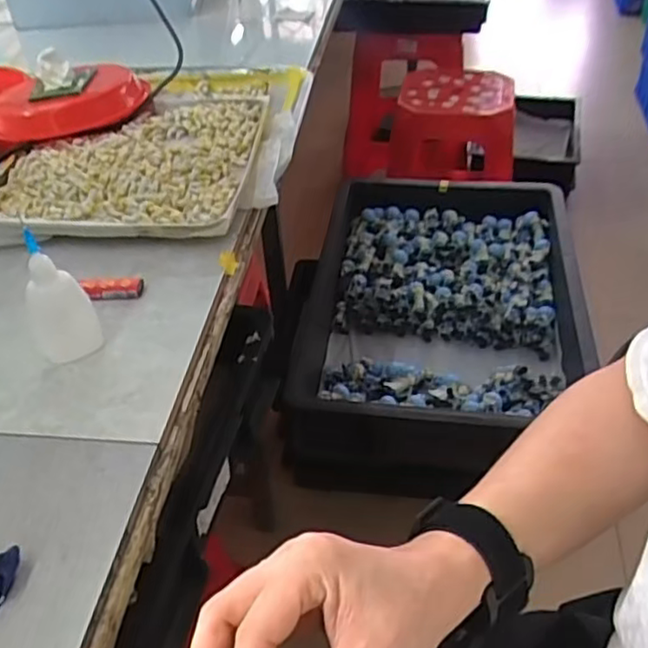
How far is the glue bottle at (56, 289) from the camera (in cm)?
46.4
